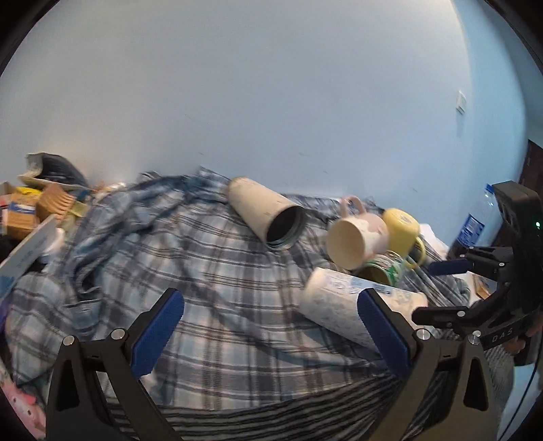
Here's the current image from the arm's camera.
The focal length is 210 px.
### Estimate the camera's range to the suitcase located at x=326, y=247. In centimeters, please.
Suitcase not found

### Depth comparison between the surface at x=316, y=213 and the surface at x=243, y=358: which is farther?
The surface at x=316, y=213

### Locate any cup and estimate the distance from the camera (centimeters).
x=339, y=312, 19.5 cm

